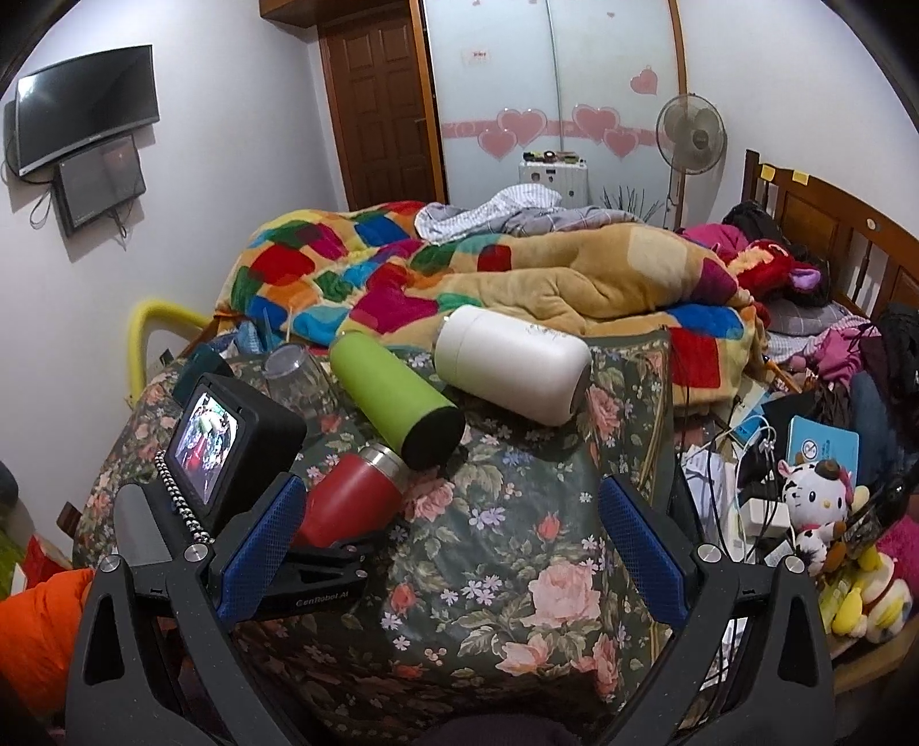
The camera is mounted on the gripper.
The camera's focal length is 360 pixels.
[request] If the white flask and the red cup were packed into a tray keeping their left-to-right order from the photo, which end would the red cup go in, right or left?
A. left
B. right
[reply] A.
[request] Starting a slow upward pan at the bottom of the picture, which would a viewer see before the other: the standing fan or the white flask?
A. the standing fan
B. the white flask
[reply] B.
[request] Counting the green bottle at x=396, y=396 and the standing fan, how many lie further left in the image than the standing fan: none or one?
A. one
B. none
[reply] A.
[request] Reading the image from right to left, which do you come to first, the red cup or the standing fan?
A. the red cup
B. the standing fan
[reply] B.
